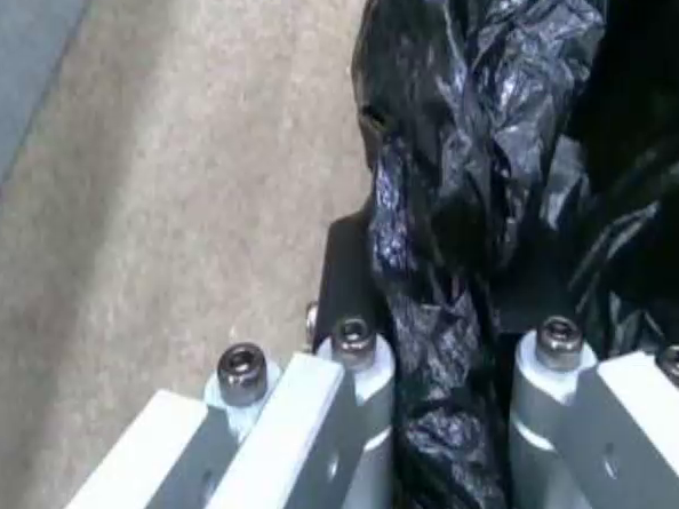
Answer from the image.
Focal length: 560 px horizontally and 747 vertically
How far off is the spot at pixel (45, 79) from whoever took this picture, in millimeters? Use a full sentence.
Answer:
The estimated depth of the spot at pixel (45, 79) from the camera is 393 millimeters.
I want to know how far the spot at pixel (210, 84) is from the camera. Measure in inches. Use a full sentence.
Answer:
In camera coordinates, the spot at pixel (210, 84) has a depth of 15.6 inches.
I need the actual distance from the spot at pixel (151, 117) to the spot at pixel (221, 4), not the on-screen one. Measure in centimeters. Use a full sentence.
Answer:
The straight-line distance between the spot at pixel (151, 117) and the spot at pixel (221, 4) is 8.1 centimeters.
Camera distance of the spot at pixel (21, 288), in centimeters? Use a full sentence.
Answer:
Relative to the camera, the spot at pixel (21, 288) sits at a depth of 37.4 centimeters.
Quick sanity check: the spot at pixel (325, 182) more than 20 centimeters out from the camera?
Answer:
yes
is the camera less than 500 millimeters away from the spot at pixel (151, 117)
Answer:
yes
